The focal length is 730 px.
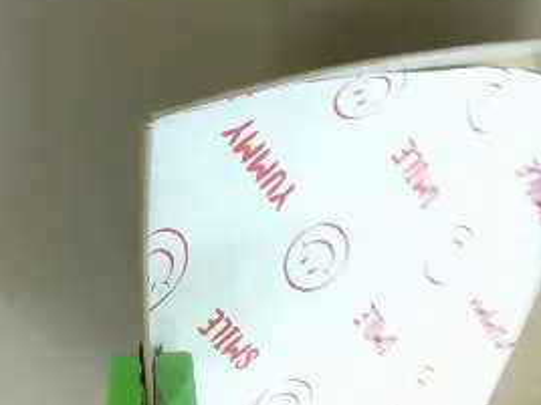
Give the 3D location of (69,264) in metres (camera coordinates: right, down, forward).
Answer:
(-0.052, 0.017, 0.186)

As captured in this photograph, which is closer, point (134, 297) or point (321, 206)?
point (321, 206)

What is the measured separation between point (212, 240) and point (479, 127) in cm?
6.9

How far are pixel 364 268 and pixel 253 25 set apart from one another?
0.063 metres

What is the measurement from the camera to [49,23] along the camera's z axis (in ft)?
0.515

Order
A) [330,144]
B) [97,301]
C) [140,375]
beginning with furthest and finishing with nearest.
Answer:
[97,301] → [330,144] → [140,375]

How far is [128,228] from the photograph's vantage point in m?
0.185

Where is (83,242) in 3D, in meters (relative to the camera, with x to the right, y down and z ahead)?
(-0.048, 0.011, 0.184)

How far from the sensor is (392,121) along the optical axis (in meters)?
0.158

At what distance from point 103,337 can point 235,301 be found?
59 millimetres

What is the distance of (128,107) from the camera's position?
17.1 cm

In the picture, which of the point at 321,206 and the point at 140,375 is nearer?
the point at 140,375

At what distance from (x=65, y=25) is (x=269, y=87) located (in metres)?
0.053

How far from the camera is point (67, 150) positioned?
6.76 inches

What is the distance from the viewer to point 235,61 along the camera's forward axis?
0.565 ft

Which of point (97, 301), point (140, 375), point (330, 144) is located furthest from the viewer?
point (97, 301)

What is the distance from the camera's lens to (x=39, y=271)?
0.185 meters

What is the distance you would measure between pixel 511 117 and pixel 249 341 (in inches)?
3.22

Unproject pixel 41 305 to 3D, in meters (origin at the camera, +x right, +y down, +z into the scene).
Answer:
(-0.061, 0.028, 0.189)

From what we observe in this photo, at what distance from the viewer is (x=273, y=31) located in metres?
0.171

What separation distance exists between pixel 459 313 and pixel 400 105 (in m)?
0.064

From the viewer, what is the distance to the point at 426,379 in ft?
0.638

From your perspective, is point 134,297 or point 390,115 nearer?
point 390,115
